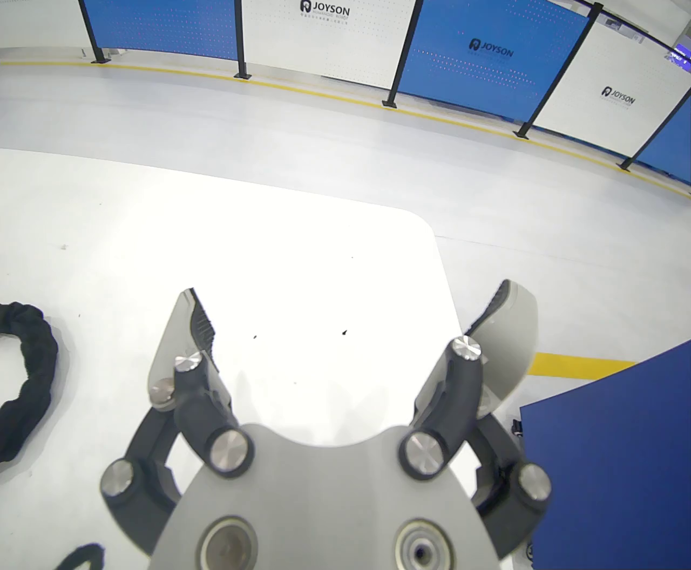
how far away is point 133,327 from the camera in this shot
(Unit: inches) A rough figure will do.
~10 inches.
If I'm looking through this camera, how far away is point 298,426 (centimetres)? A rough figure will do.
~22 centimetres.
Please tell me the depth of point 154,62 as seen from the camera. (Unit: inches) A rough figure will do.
~94 inches.
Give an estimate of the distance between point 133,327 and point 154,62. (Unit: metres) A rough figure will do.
~3.39 metres.
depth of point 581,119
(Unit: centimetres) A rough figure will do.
~234 centimetres.
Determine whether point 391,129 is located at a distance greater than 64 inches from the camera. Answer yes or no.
Yes.
